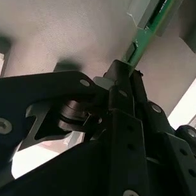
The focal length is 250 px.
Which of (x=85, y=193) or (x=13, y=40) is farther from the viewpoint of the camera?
(x=13, y=40)

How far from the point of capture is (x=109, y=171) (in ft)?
0.234

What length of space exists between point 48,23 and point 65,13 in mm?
13

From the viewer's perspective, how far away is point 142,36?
0.473 ft

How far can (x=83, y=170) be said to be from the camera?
0.077m

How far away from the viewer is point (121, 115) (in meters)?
0.099

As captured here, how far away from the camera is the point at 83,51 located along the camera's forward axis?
16.1 cm

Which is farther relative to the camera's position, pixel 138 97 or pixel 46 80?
pixel 138 97

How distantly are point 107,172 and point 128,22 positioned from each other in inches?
4.09

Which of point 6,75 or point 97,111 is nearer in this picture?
point 97,111

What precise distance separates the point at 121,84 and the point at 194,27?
2.51 inches

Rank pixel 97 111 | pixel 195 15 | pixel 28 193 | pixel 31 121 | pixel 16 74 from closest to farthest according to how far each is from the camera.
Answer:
1. pixel 28 193
2. pixel 31 121
3. pixel 97 111
4. pixel 195 15
5. pixel 16 74

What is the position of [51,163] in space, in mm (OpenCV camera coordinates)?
(-14, 19, 75)

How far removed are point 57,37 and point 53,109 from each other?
0.210 ft

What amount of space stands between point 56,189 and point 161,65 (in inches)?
4.71

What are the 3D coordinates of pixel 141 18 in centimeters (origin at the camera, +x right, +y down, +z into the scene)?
(2.3, -4.3, 13.4)

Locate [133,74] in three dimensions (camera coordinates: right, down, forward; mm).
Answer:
(21, -14, 148)

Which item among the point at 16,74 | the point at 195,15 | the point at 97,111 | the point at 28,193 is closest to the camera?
the point at 28,193

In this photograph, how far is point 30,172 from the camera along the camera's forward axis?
7.0cm

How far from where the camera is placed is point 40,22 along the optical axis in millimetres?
152

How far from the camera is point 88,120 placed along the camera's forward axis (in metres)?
0.118

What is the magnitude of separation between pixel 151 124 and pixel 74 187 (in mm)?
54

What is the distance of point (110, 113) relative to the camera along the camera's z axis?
0.101m
